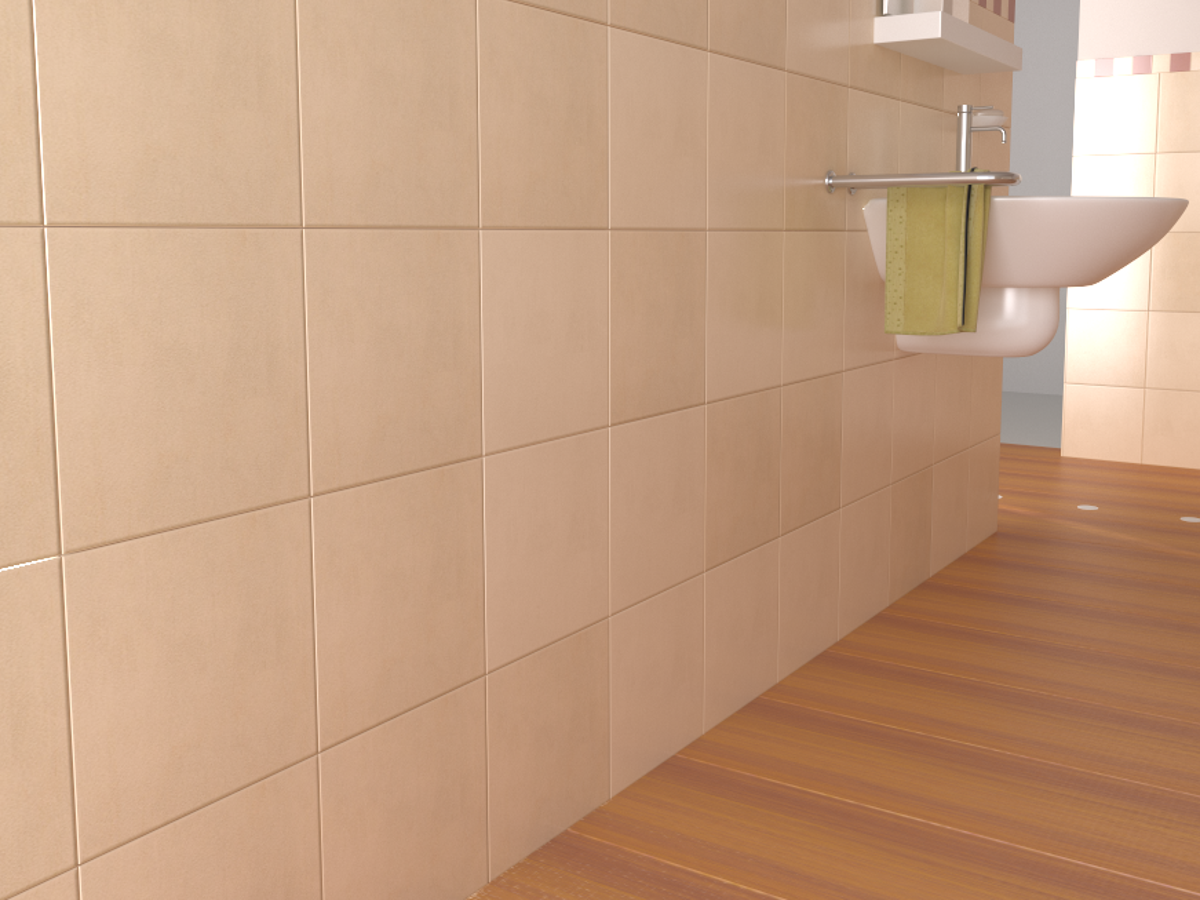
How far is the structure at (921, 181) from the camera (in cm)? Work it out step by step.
Edge pixels: (823, 182), (1020, 179)
True size ≈ 35.3 cm
Size in the image = √((1020 - 823)² + (182 - 179)²) = 197 px
Focal length ≈ 1220 px
Distance from the camera = focal length × true size / size in the image = 1220 × 35.3 / 197 = 218.6 cm
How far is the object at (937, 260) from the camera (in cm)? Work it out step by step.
Edge pixels: (936, 186), (936, 335)
True size ≈ 27.3 cm
Size in the image = 335 - 186 = 149 px
Distance from the camera = focal length × true size / size in the image = 1220 × 27.3 / 149 = 223.5 cm
